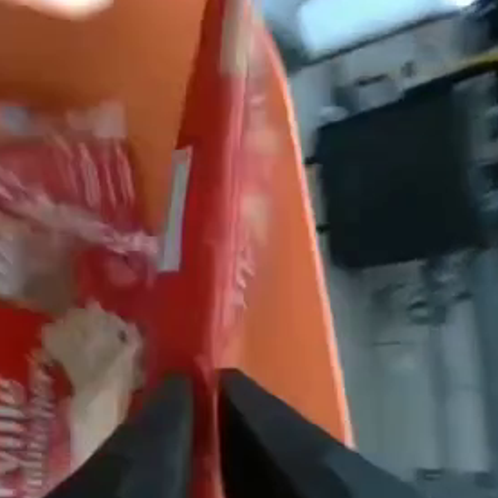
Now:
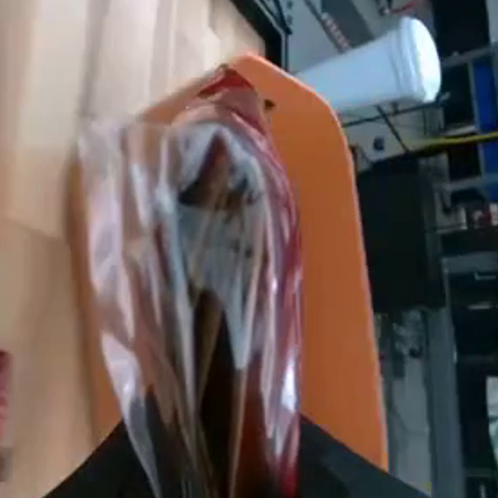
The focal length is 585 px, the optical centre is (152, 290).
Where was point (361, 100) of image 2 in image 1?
[380, 16]
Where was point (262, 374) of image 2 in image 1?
moved
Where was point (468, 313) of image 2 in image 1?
out of view
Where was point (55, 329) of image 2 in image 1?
out of view
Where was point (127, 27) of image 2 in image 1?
out of view
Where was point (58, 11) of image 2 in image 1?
out of view
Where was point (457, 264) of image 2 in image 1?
out of view
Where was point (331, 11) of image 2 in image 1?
out of view
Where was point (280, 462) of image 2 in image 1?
on the gripper
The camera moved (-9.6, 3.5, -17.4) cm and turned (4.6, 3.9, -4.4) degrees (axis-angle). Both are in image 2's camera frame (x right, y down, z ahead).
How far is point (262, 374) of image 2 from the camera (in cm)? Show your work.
Match in image 1: it moved, so can't triangulate
Depth ≈ 7.3 cm
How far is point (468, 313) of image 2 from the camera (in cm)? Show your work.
Match in image 1: out of view, so can't triangulate
Depth ≈ 254.9 cm
